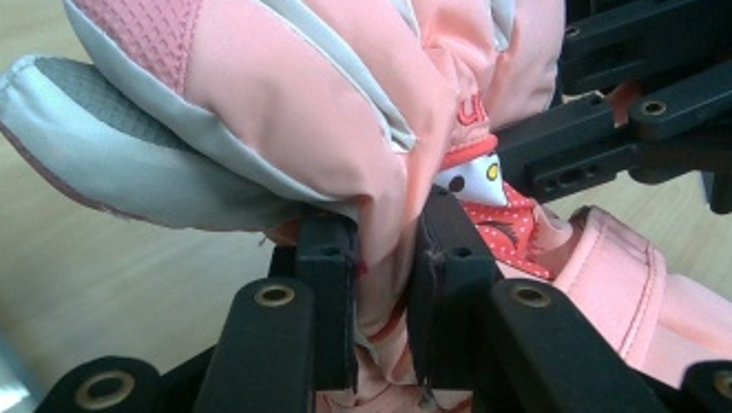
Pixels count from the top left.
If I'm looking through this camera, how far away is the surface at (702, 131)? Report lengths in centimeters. 11.3 centimeters
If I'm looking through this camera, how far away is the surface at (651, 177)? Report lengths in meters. 0.130 meters
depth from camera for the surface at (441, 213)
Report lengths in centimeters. 9.3 centimeters
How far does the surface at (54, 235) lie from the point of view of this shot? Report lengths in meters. 0.260 meters
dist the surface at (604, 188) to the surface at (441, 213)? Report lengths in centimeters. 37.6 centimeters
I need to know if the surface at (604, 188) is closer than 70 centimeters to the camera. yes
